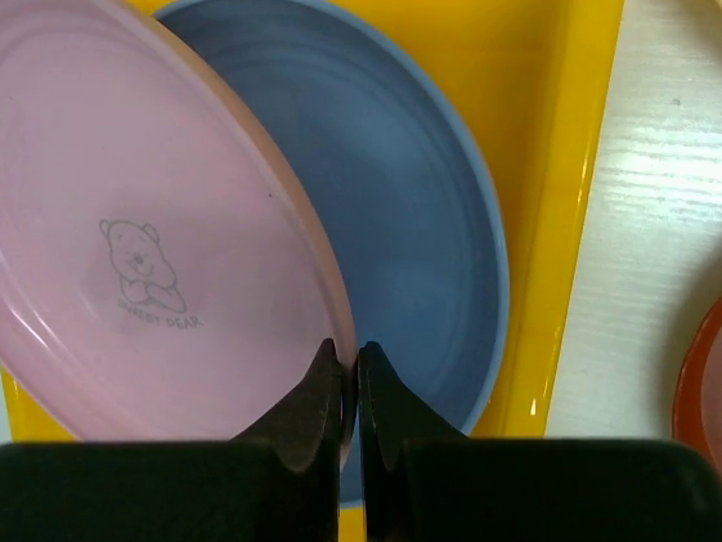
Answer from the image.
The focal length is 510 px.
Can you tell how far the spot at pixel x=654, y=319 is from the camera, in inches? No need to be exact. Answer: 7 inches.
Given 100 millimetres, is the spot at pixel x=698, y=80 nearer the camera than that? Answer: nope
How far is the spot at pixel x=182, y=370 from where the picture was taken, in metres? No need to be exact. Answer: Roughly 0.18 metres.
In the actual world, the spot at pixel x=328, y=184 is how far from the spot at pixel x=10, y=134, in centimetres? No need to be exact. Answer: About 11 centimetres.
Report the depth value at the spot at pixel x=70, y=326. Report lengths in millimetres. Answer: 192 millimetres.
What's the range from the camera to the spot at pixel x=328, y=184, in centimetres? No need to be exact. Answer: Estimated at 20 centimetres.
